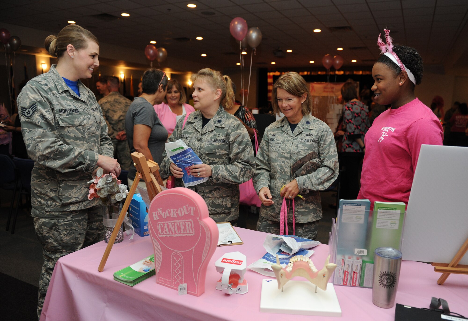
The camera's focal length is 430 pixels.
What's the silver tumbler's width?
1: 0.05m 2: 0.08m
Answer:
2
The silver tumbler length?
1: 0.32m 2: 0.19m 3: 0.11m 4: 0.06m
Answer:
2
